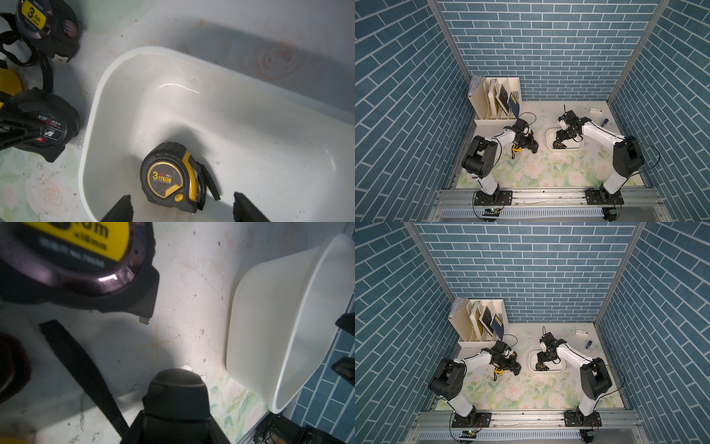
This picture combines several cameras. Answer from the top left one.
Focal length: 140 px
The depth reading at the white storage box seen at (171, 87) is 167 mm.
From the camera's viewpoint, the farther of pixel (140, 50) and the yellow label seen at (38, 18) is the yellow label seen at (38, 18).
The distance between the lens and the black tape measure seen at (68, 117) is 171 mm.
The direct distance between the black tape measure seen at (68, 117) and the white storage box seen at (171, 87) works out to 131 mm.
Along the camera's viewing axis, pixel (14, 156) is 236 mm out.
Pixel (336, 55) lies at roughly 135 mm from the camera.
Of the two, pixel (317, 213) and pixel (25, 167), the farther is pixel (25, 167).
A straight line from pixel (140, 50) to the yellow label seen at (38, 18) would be 142 mm long.
